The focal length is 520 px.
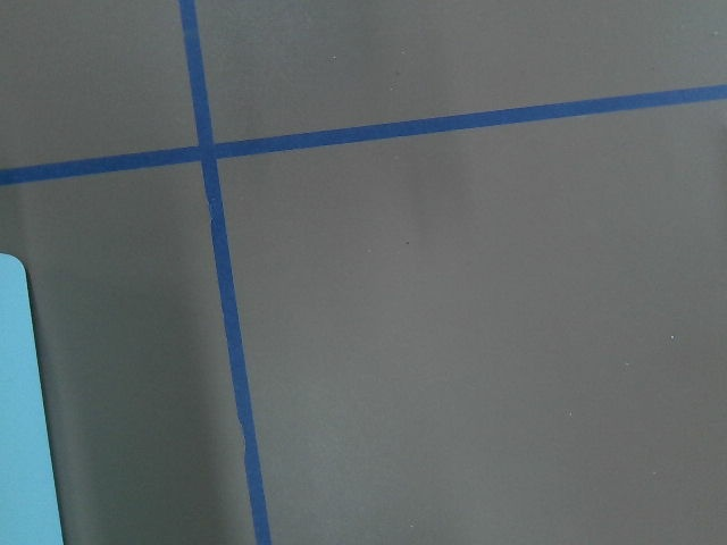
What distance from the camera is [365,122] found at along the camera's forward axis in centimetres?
36.3

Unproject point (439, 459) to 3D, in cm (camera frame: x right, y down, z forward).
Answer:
(5.4, 13.5, 37.4)

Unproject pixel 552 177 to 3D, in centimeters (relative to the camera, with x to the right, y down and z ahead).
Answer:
(13.5, -6.7, 37.6)

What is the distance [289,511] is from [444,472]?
0.370 feet

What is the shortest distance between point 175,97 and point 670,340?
1.288 ft

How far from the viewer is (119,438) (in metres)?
0.35

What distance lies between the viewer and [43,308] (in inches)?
13.63

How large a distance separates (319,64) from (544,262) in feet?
0.69

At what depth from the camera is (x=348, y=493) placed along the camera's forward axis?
0.37 m

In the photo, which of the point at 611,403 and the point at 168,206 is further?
the point at 611,403

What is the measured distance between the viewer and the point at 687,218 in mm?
386

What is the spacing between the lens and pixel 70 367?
34.9 centimetres

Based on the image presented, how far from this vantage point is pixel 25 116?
13.45 inches

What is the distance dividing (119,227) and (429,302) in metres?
0.22

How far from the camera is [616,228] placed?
0.38 m

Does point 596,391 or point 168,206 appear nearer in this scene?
point 168,206

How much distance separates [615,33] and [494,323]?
0.23 metres

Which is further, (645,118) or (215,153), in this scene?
(645,118)

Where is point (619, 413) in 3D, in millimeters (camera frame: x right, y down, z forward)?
(188, 106, 385)

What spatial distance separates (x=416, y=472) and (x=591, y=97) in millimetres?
297

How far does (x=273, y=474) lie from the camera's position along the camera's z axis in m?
0.36
